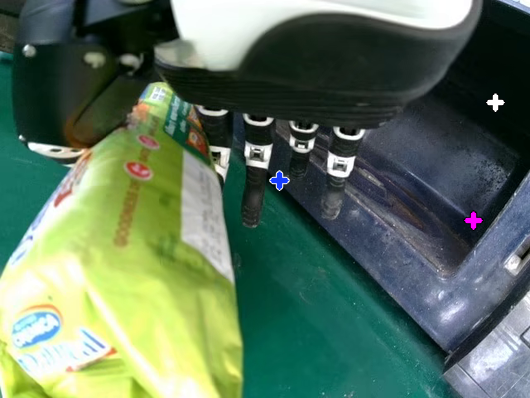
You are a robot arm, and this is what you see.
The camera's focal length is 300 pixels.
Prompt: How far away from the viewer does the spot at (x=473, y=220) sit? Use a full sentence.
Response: Looking through the camera, the spot at (x=473, y=220) is about 14.3 inches away.

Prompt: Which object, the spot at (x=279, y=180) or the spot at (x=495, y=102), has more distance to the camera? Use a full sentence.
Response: Of the spot at (x=279, y=180) and the spot at (x=495, y=102), the one with the larger depth is the spot at (x=495, y=102).

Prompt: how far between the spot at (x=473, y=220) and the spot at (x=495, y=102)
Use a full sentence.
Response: In the real scene, the spot at (x=473, y=220) and the spot at (x=495, y=102) are separated by 6.4 inches, point to point.

